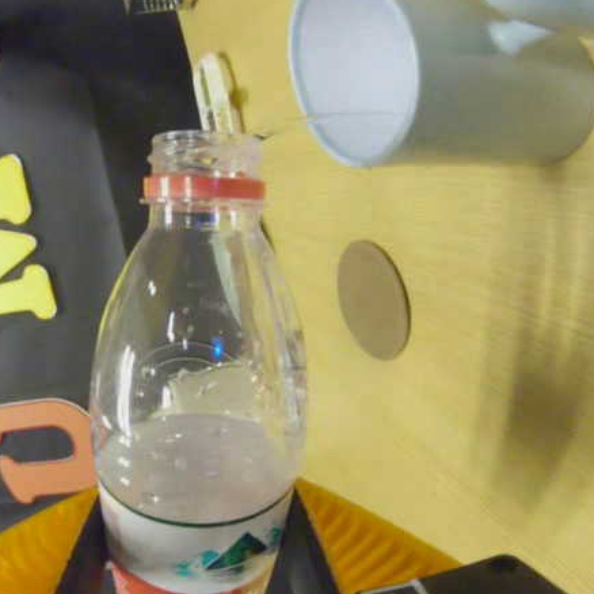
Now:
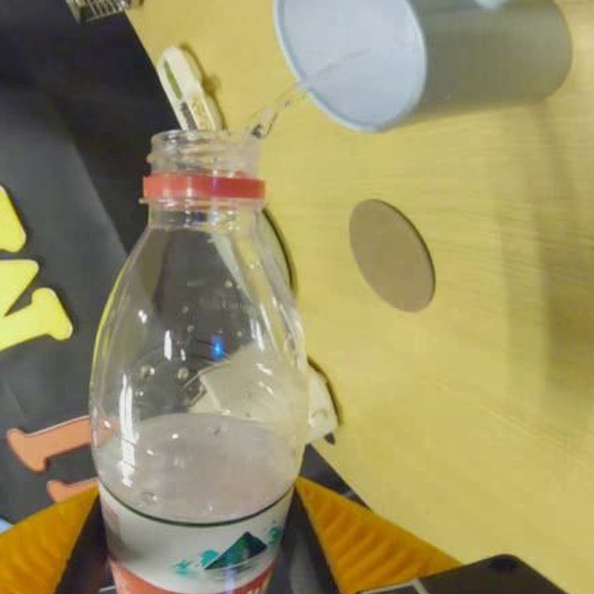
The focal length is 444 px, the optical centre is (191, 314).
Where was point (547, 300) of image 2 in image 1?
[514, 372]
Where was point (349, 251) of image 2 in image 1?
[333, 288]
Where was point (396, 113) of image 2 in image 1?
[382, 150]
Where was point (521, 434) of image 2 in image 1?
[459, 501]
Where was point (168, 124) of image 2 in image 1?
[187, 127]
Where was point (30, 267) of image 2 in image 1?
[28, 242]
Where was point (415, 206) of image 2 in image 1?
[404, 255]
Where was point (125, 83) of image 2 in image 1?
[159, 80]
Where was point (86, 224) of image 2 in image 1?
[91, 210]
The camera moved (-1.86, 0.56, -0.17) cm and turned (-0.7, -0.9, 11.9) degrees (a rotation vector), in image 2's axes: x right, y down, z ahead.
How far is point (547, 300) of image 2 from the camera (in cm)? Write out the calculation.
In image 1: (514, 372)
Lens distortion: too large to triangulate
Depth by eye ≈ 18.6 cm
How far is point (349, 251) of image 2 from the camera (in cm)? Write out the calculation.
In image 1: (333, 288)
Lens distortion: too large to triangulate
Depth by eye ≈ 38.7 cm
